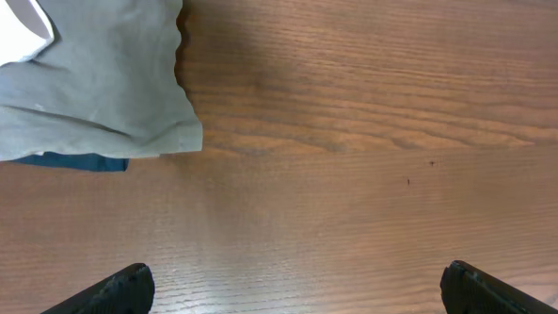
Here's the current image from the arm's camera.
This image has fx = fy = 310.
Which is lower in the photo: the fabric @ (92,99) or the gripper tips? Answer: The gripper tips.
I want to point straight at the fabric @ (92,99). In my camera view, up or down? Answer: Up.
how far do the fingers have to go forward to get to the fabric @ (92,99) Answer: Approx. 12.6cm.
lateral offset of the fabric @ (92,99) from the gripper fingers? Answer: Left by 13.4cm.
